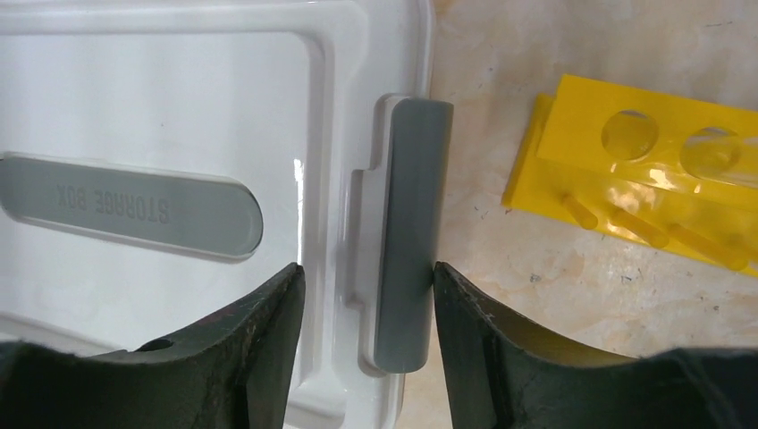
If this photo were placed immediately to the right of another photo, would the lid be closer to the join than to this photo's outer edge?
Answer:
yes
Which direction, right or left, must x grow across the image so that the grey latch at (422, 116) gets a smaller x than the lid?
Answer:
left
